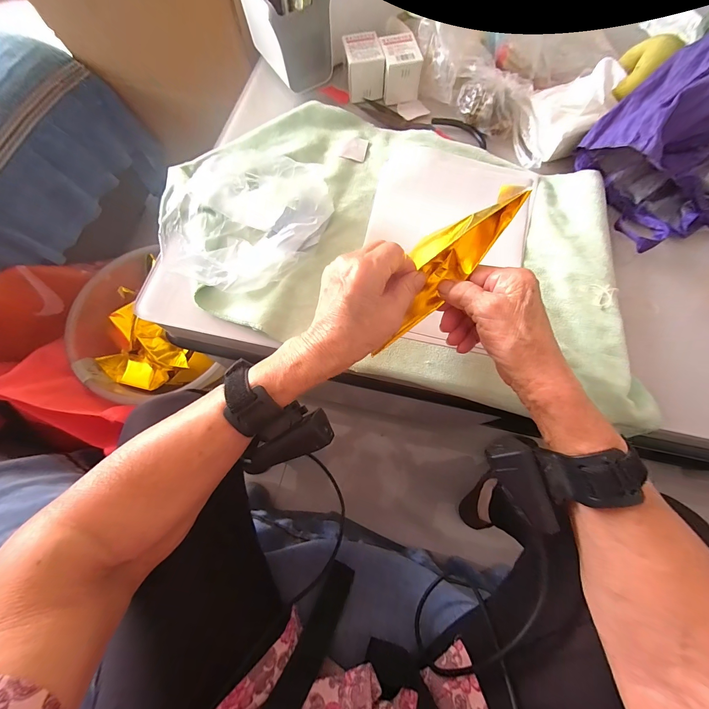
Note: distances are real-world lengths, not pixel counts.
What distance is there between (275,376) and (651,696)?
1.079 ft

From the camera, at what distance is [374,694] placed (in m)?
0.28

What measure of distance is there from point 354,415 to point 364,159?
42.06 inches

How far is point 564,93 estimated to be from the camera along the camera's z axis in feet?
1.29

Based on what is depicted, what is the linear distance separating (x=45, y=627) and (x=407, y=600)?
36.9cm

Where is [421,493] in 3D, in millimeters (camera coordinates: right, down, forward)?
(258, 536, 1161)

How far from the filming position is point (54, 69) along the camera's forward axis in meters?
0.63

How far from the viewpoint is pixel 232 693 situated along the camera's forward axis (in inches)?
10.35

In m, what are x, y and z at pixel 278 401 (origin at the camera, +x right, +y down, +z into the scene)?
(-0.058, 0.037, 0.231)

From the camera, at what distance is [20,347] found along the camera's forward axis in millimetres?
668

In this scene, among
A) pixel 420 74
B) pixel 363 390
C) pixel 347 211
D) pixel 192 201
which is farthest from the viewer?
pixel 363 390

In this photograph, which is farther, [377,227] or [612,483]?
[377,227]

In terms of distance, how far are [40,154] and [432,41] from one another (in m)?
0.77

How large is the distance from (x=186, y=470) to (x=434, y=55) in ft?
1.93

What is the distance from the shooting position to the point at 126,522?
0.661 feet

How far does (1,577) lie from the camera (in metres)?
0.17

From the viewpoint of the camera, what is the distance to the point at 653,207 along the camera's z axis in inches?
15.39

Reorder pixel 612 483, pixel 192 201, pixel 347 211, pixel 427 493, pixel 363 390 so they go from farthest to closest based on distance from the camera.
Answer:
pixel 363 390 > pixel 427 493 > pixel 347 211 > pixel 192 201 > pixel 612 483

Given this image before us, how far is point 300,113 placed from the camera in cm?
44.7

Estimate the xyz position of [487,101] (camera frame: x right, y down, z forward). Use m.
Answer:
(0.179, -0.341, 0.405)

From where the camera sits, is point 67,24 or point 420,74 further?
point 67,24

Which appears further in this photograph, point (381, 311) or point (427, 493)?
point (427, 493)

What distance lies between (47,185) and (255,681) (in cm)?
92.6
